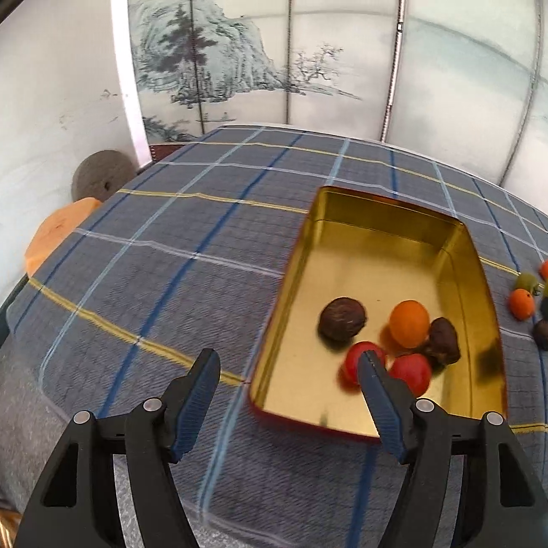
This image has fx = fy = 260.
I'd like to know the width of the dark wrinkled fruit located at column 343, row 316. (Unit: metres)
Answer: 0.033 metres
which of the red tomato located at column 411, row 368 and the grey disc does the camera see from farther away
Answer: the grey disc
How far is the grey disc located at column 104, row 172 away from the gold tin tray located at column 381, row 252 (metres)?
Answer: 1.568 metres
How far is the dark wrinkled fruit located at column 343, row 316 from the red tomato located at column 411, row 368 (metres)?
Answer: 0.063 metres
